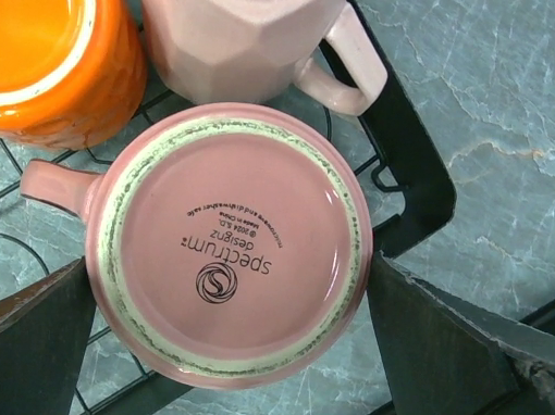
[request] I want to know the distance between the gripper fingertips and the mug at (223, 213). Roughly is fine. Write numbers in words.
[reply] one inch
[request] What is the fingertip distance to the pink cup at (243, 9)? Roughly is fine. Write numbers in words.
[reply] three inches
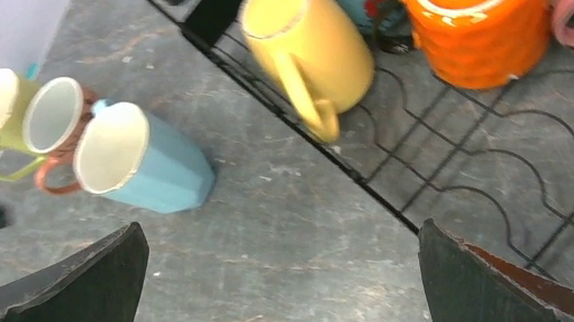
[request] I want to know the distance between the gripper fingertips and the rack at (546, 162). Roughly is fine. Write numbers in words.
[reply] eleven inches
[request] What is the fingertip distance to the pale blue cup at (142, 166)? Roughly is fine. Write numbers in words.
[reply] ten inches
